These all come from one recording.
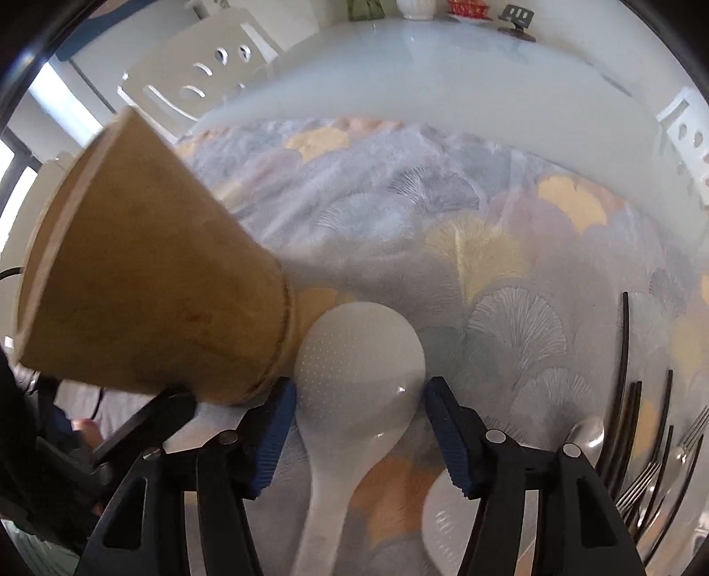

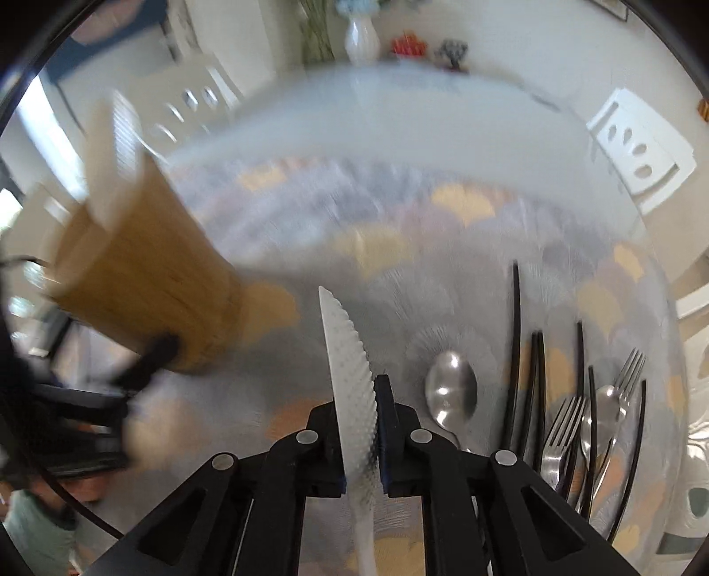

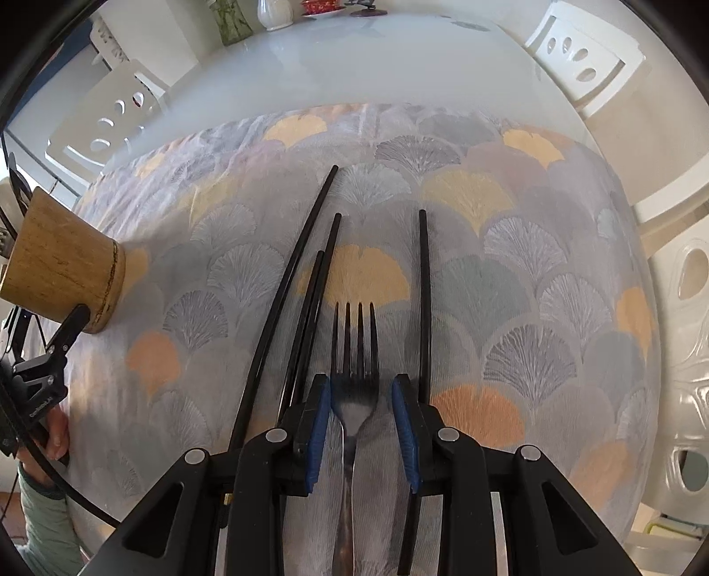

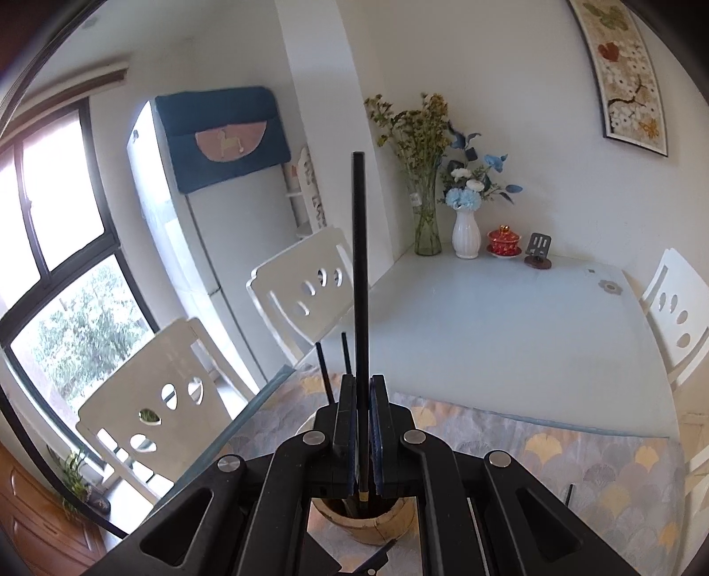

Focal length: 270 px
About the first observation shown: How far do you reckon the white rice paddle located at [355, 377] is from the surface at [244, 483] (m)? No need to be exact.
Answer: 0.07 m
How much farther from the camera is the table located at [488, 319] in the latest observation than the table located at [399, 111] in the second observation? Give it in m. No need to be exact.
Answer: 0.23 m
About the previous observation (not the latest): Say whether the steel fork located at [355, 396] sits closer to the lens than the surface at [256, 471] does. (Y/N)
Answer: N
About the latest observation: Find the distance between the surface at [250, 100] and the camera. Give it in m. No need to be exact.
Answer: 0.80 m
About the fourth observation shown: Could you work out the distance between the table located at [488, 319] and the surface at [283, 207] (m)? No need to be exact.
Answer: 0.98 m
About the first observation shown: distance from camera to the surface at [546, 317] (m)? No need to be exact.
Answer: 0.11 m
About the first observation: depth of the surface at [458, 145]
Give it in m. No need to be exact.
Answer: 0.15 m
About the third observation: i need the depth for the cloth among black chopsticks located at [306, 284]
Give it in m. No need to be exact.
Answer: 0.15 m
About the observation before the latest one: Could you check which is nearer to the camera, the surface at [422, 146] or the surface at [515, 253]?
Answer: the surface at [515, 253]
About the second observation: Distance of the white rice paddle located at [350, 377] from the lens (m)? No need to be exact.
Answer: 0.09 m
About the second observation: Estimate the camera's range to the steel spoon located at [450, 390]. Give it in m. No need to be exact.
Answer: 0.14 m
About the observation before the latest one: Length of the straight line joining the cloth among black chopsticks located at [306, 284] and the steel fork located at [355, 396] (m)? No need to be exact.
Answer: 0.06 m
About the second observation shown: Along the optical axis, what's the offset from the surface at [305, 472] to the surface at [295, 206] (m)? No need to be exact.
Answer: 0.15 m
